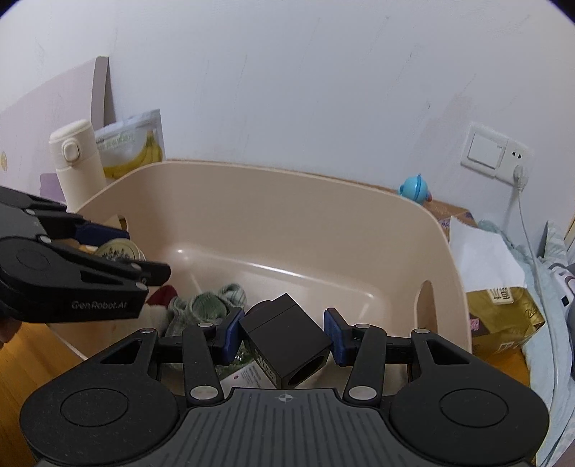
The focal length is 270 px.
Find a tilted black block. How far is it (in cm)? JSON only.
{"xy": [288, 334], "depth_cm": 11.5}
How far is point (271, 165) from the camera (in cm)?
52.2
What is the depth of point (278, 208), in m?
0.257
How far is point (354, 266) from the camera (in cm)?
27.0
